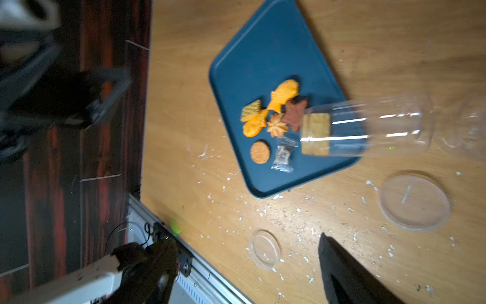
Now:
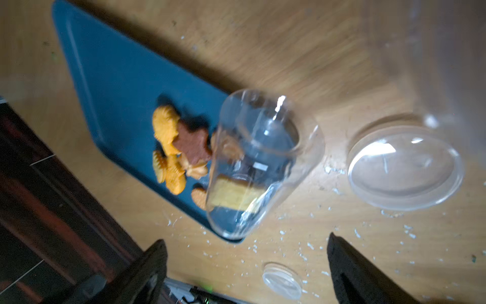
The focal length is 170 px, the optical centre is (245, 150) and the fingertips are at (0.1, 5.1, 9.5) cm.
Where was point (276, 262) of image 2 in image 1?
[271, 233]
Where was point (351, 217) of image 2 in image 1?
[359, 222]
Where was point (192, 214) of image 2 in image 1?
[238, 158]
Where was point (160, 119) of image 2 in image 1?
[288, 86]
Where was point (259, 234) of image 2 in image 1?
[278, 203]
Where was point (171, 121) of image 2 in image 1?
[294, 92]
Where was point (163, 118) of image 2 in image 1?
[291, 87]
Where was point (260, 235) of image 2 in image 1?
[277, 204]
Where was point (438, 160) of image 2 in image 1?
[434, 211]
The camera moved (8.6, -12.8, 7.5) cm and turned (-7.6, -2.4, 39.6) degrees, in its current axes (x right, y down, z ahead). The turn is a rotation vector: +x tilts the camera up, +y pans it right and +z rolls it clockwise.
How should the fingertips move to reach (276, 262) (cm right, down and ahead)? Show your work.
In image 1: (271, 233)
Lens distortion: small
Without the rotation = (271, 233) rotated by (7.6, 2.4, -39.6) degrees = (315, 173)
Parallax in y = 173 - 262 = -89 px
Pixels from centre = 173 - 150 = 23 px
Depth = (focal length * move down - pixels from centre * move ahead) / parallax = (170 * (-12.8) - 23 * 7.5) / (-89) = (-2176 - 172.5) / (-89) = -2348.5 / (-89) = 26.4 cm
Right of the camera ~ 4.7 cm
Down from the camera ~ 16.2 cm
From the fingertips = (right, down, depth) - fingertips = (4.7, 16.2, 26.4) - (0.1, 5.1, 9.5) = (4.6, 11.1, 16.9) cm
Between the fingers? no
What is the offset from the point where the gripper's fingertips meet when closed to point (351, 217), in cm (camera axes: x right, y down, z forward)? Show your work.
In image 1: (359, 222)
Lens distortion: small
Without the rotation = (359, 222) rotated by (7.6, 2.4, -39.6) degrees = (380, 109)
Parallax in y = 109 - 217 = -108 px
Pixels from centre = 109 - 150 = -41 px
Depth = (focal length * move down - pixels from centre * move ahead) / parallax = (170 * (-12.8) - (-41) * 7.5) / (-108) = (-2176 - (-307.5)) / (-108) = -1868.5 / (-108) = 17.3 cm
Right of the camera ~ 10.7 cm
Down from the camera ~ 6.4 cm
From the fingertips = (right, down, depth) - fingertips = (10.7, 6.4, 17.3) - (0.1, 5.1, 9.5) = (10.6, 1.3, 7.8) cm
Between the fingers? no
